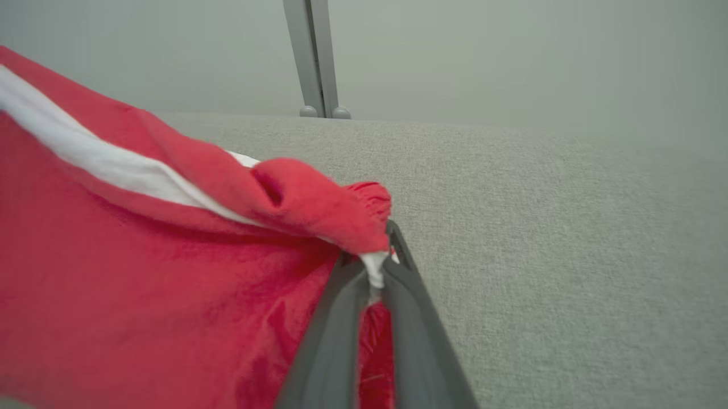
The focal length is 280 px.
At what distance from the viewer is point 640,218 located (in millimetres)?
200

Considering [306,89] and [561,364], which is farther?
[306,89]

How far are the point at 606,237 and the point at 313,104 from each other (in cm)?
57.2

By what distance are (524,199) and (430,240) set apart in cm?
8.8

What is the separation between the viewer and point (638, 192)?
0.220 m

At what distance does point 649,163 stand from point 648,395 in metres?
0.226

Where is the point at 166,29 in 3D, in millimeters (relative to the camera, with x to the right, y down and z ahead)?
(-393, -348, 540)

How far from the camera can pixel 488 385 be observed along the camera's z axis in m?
0.128

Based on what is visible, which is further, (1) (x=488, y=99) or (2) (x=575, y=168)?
(1) (x=488, y=99)

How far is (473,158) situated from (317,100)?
0.454m

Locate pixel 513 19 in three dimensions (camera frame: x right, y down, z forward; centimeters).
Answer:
(25.1, -31.1, 45.9)

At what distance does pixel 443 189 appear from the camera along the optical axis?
0.729 ft

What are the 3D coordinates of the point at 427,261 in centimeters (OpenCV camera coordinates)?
(4.0, 3.6, 17.4)

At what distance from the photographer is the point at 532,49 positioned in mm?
486

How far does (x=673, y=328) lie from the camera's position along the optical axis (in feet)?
0.471

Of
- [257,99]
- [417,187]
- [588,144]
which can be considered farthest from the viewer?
[257,99]

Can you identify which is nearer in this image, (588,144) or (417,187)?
(417,187)

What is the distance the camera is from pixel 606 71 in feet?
1.611

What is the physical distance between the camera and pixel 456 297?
157 mm

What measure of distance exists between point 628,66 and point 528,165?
1.492 ft

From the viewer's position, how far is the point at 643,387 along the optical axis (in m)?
0.125

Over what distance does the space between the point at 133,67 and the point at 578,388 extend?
2.859 ft

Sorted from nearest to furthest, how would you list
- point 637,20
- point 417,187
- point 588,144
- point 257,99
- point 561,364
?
point 561,364, point 417,187, point 588,144, point 637,20, point 257,99
